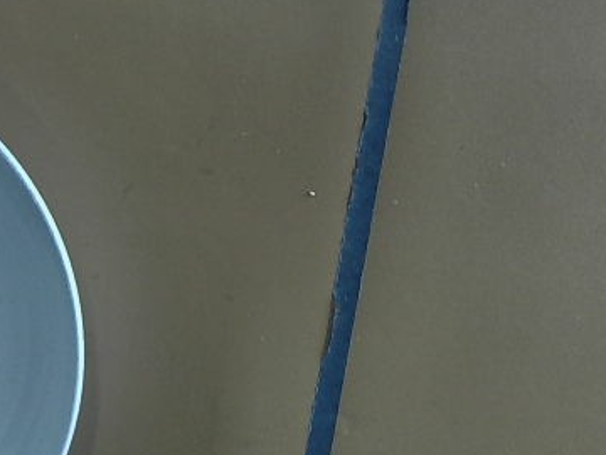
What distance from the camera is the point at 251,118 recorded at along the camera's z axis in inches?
11.76

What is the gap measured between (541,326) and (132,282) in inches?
6.30

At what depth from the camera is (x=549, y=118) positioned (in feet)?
0.970

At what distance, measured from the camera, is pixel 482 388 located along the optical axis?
306 mm

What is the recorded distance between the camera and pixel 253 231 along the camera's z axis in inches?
11.92

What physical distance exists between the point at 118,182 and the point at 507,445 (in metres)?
0.184

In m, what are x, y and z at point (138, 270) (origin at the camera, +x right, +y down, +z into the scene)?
(-0.065, 0.017, 0.306)

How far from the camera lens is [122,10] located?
0.296 meters

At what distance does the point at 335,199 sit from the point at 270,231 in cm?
2.8

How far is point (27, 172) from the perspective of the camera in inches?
11.93

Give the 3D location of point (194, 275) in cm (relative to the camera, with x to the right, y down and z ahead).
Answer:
(-4.3, 1.9, 30.5)

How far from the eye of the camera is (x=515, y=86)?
11.61 inches

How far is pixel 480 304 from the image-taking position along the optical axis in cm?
30.3

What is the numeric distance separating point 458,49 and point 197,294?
13.7 cm

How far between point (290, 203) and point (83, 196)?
3.23 inches

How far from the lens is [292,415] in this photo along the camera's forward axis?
0.309 metres

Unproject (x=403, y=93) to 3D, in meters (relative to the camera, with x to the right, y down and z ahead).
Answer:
(0.038, -0.051, 0.296)

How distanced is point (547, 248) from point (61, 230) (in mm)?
189
